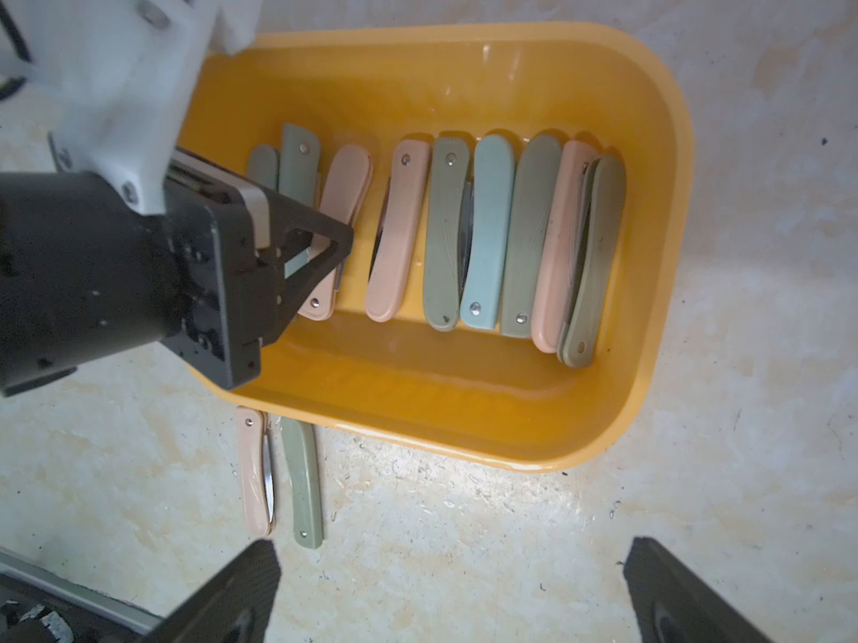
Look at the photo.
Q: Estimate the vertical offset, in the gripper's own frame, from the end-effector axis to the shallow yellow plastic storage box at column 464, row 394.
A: 39 millimeters down
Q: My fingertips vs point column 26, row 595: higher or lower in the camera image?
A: higher
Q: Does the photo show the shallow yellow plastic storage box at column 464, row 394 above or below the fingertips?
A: above
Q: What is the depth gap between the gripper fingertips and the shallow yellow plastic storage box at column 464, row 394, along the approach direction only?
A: 116 millimeters
